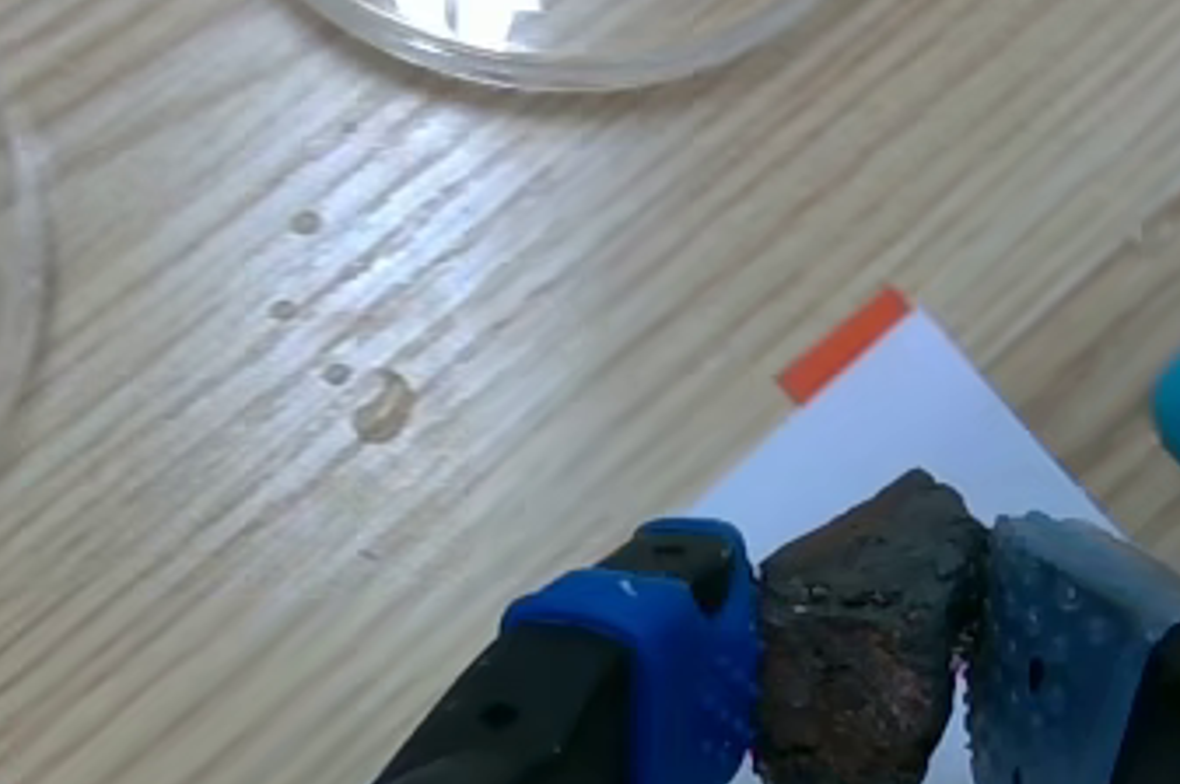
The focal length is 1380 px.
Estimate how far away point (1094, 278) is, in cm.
16.9
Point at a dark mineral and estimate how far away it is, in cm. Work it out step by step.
Pixel: (870, 610)
Opposite edges: (765, 650), (957, 658)
Apparent size = √((957 - 765)² + (658 - 650)²) = 192 px
Actual size ≈ 1.8 cm
Distance = focal length · actual size / apparent size = 1380 · 1.8 / 192 = 12.9 cm
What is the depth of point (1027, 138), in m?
0.173
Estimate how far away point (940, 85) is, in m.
0.173
